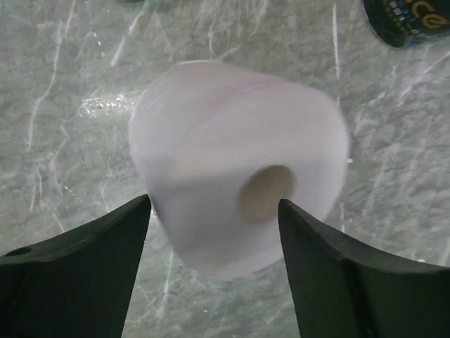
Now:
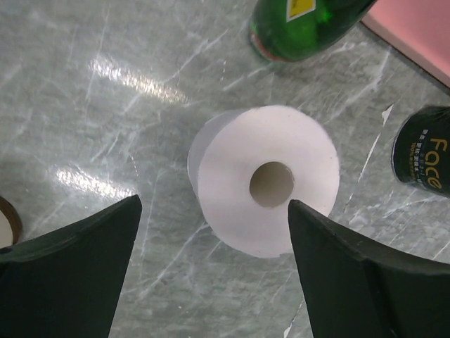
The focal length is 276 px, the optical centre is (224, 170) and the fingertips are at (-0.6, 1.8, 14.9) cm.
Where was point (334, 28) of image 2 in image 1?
out of view
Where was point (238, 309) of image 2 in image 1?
[271, 288]
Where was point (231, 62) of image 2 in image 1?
[101, 29]
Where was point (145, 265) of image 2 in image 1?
[145, 284]
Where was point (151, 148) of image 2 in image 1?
[78, 167]
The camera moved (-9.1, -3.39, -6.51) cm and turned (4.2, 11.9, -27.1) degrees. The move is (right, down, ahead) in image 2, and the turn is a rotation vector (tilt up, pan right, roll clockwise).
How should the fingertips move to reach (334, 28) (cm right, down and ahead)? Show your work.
Same point in image 1: out of view, so can't triangulate
Depth ≈ 18.5 cm
Right of the camera ≈ 7.5 cm
Down from the camera ≈ -9.6 cm
Offset = (right, down, depth) - fingertips = (7.5, -9.6, 18.5) - (-0.6, 1.8, 14.9) = (8.1, -11.4, 3.6) cm
Between the fingers? no
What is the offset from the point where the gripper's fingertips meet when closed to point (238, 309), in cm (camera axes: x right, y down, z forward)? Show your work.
Same point in image 1: (271, 288)
Lens distortion: small
Corrected for the turn = (271, 288) rotated by (-4.2, -11.9, 27.1) degrees = (150, 308)
Shift in x = 150 - 238 = -88 px
Pixels from centre = 150 - 224 = -74 px
Depth = (focal length × move right - pixels from centre × move ahead) / shift = (276 × (-9.1) - (-74) × (-6.51)) / (-88) = (-2511.6 - 481.74) / (-88) = -2993.34 / (-88) = 34.0 cm
Right of the camera = (x - centre x) × depth / focal length = (238 - 224) × 34.0 / 276 = 1.7 cm
Down from the camera = (y - centre y) × depth / focal length = (309 - 170) × 34.0 / 276 = 17.1 cm
Offset = (right, down, depth) - fingertips = (1.7, 17.1, 34.0) - (-0.6, 1.8, 14.9) = (2.3, 15.3, 19.1) cm
Between the fingers? no
